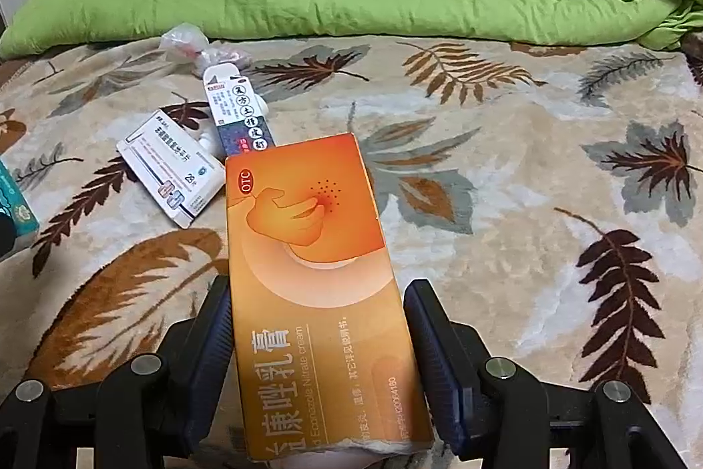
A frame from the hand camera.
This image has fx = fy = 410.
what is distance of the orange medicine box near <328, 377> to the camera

4 in

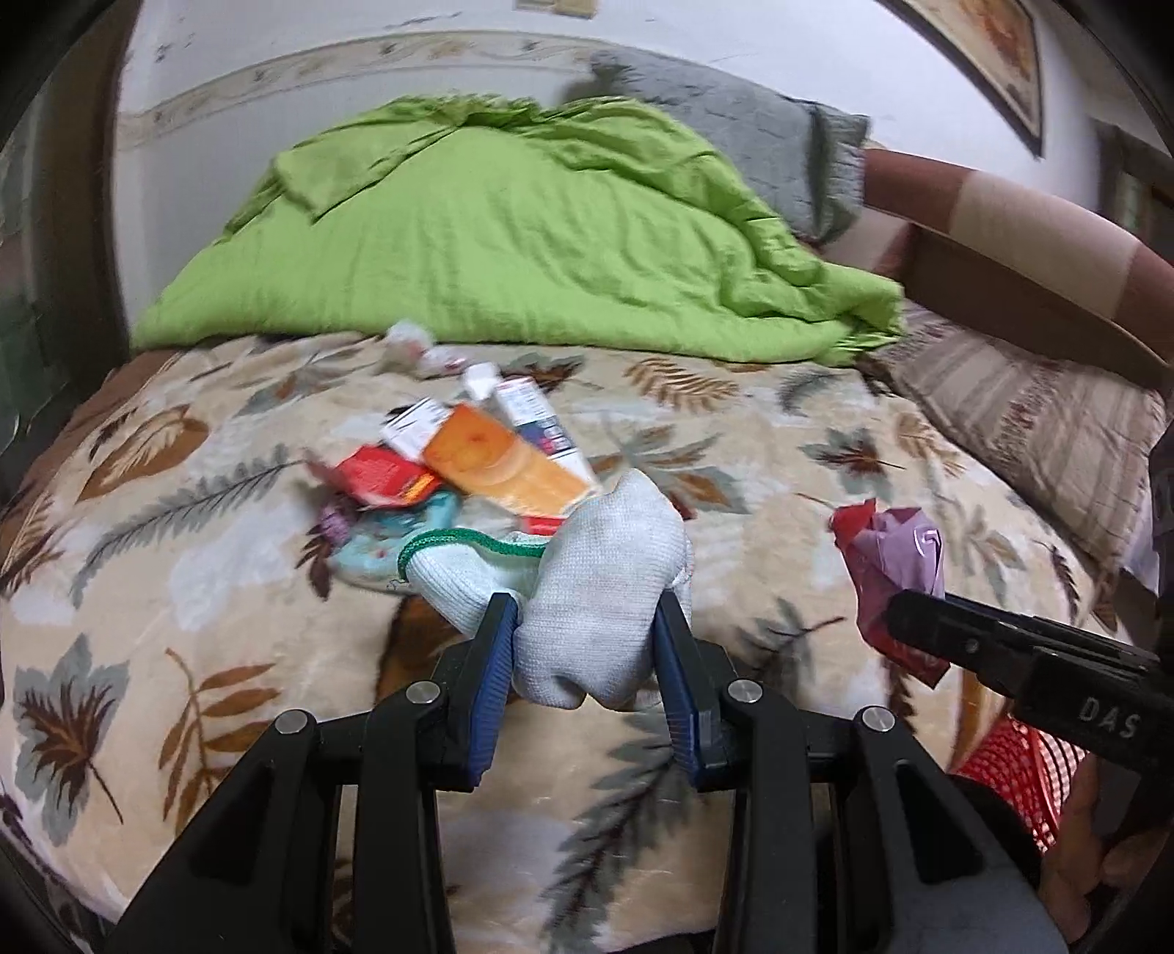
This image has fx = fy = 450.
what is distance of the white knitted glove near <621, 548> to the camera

5 in

